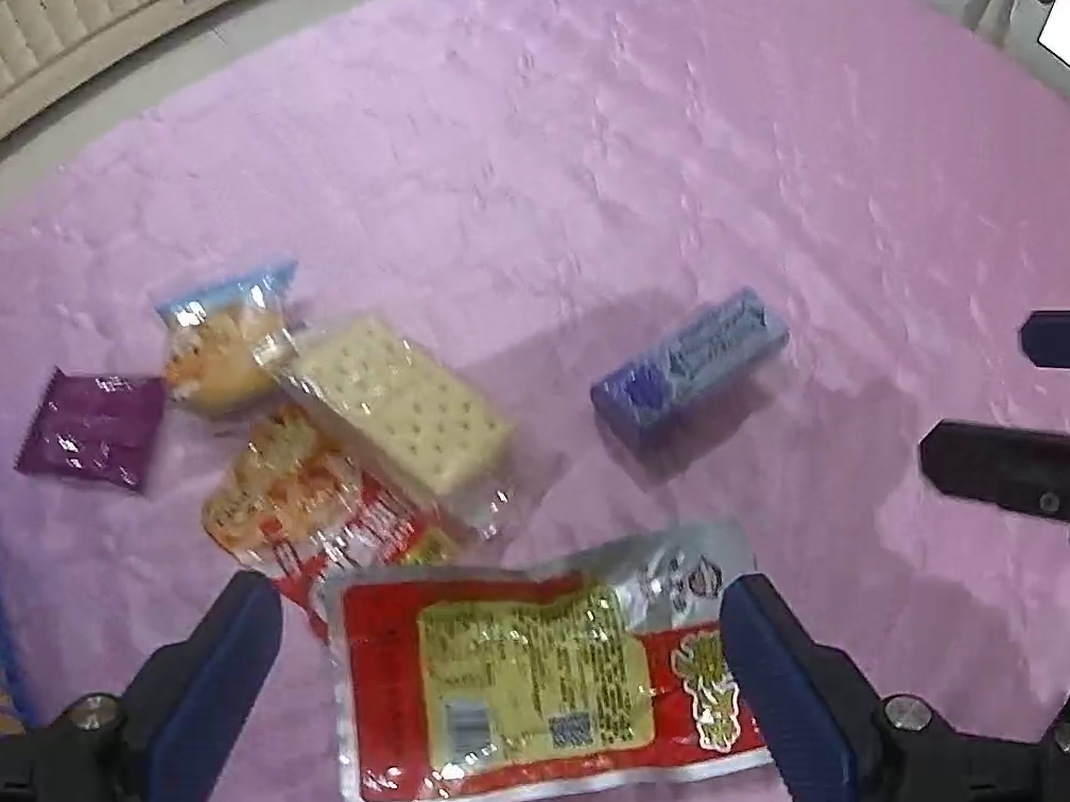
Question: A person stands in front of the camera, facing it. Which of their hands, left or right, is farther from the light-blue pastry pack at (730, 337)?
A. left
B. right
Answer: B. right

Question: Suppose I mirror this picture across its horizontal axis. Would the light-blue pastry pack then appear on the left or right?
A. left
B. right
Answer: B. right

